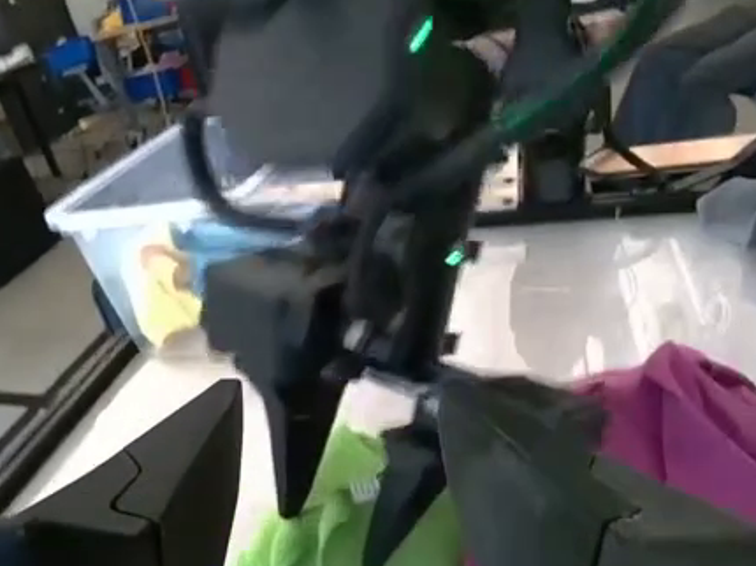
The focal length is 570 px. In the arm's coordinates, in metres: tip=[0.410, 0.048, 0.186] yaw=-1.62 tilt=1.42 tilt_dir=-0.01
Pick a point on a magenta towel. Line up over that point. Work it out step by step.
Magenta towel: at (697, 433)
Spot straight below the gripper: below the image
Error right in the image ≈ 0.126 m
Error up in the image ≈ 0.087 m
Image right, in the arm's axes = (cos(yaw), sin(yaw)) = (cos(-1.62), sin(-1.62)) = (-0.049, -0.999)
Image up, in the arm's axes = (-sin(yaw), cos(yaw)) = (0.999, -0.049)
Move = error right × image right + error up × image up = 0.126 × (-0.049, -0.999) + 0.087 × (0.999, -0.049) = (0.081, -0.130) m
Goal = tip + move = (0.410, 0.048) + (0.081, -0.130) = (0.491, -0.082) m
Length of the move = √(0.081² + (-0.130)²) = 0.153 m
Lined up already (within 0.02 m)? 0.153 ≥ 0.02, so no
